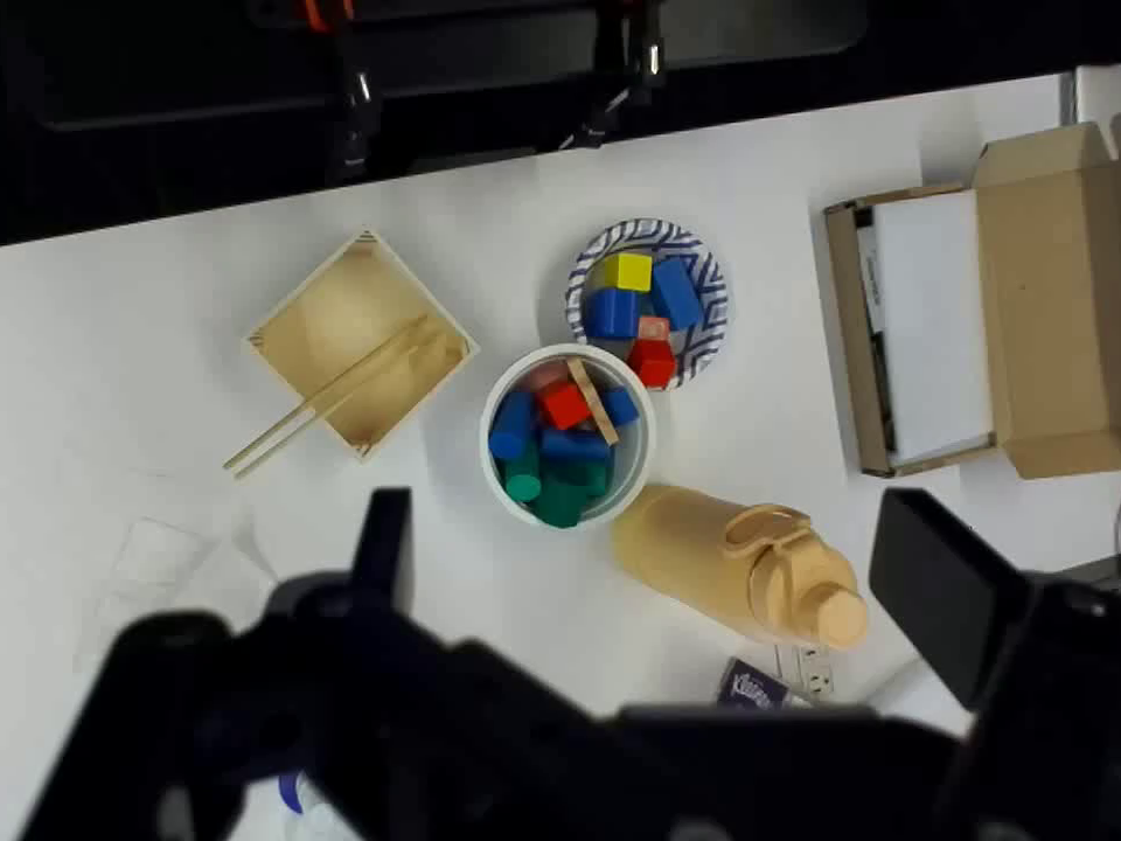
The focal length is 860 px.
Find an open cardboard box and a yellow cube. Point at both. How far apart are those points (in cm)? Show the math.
Open cardboard box: at (930, 328), depth ~ 79.9 cm
Yellow cube: at (628, 271), depth ~ 73.4 cm
Gap across the image ~ 29.5 cm
Depth gap = 79.9 - 73.4 = 6.5 cm
Total distance = sqrt(gap across the image**2 + depth gap**2) = sqrt(29.5**2 + 6.5**2) = 30.2 cm
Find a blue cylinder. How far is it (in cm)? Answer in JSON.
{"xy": [512, 425], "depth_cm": 68.0}
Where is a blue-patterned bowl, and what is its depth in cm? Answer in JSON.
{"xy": [709, 291], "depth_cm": 76.3}
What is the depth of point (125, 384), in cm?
67.0
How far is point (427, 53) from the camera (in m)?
0.56
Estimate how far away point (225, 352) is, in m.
0.69
